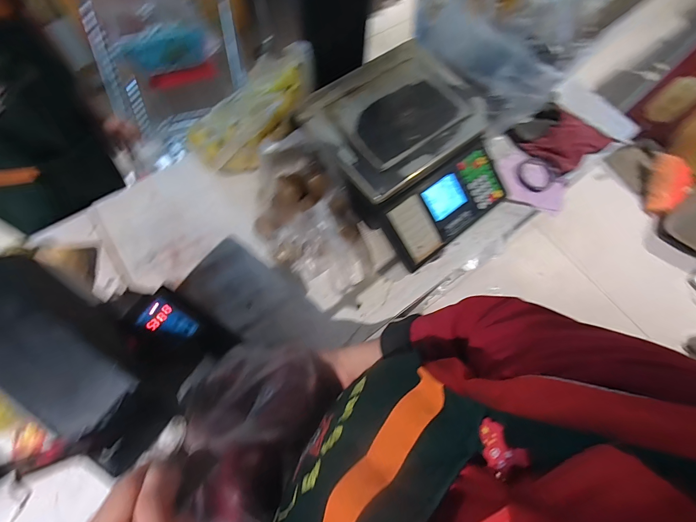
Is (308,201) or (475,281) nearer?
(308,201)

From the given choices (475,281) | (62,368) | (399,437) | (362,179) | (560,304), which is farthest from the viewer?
(560,304)

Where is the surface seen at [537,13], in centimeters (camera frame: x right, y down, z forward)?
(43.8, -57.1, 74.6)

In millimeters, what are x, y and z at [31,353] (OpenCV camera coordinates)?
(-294, 86, 300)

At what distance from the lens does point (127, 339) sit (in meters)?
0.340

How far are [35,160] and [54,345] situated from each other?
0.644m

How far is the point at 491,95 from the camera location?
794 mm

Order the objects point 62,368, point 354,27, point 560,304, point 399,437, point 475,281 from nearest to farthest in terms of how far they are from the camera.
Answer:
1. point 399,437
2. point 62,368
3. point 354,27
4. point 475,281
5. point 560,304

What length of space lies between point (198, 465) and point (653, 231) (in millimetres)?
2154

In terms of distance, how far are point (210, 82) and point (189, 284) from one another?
761 millimetres

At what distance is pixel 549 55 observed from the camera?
2.332 feet

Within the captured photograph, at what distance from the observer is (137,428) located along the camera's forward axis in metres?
0.286

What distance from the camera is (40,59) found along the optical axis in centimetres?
71.7

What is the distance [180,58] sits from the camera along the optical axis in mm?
1025

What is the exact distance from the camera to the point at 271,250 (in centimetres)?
70.0

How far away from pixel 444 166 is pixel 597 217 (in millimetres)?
1594

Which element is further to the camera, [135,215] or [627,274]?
[627,274]

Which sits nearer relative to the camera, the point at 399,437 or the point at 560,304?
the point at 399,437

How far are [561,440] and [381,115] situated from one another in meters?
0.641

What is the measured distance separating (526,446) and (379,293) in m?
0.518

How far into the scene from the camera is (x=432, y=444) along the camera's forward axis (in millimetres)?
242

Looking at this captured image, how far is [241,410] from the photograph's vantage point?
0.390 meters

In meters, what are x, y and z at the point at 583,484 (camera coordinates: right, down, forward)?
(0.117, 0.111, 0.160)
